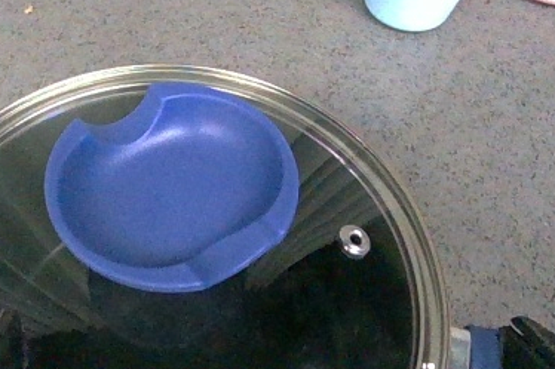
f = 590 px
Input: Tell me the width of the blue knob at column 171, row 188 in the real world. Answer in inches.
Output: 2.4 inches.
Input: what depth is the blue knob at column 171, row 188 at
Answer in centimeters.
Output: 14.8 centimeters.
